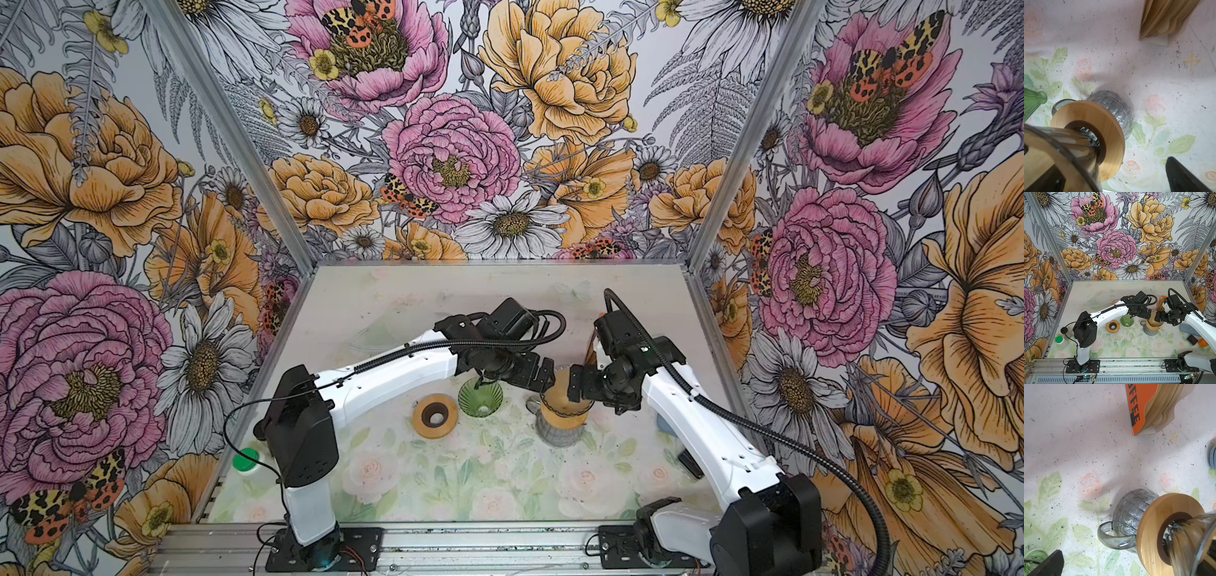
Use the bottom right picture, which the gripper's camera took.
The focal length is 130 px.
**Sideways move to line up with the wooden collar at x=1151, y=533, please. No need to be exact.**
Roughly 30 mm right for the wooden collar at x=1151, y=533.

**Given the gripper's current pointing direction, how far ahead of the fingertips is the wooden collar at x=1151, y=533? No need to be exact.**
Roughly 38 mm.

